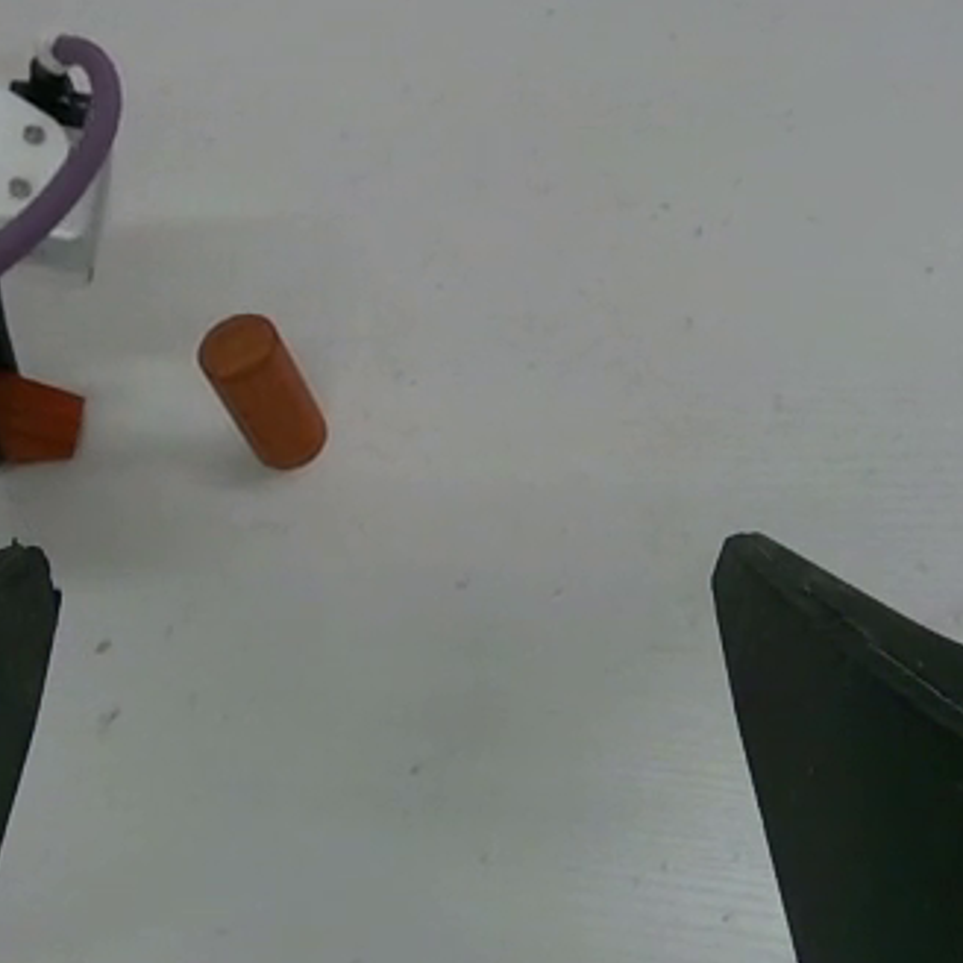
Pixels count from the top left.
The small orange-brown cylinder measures 2.7 centimeters across.
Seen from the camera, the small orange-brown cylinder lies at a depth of 38.6 centimeters.
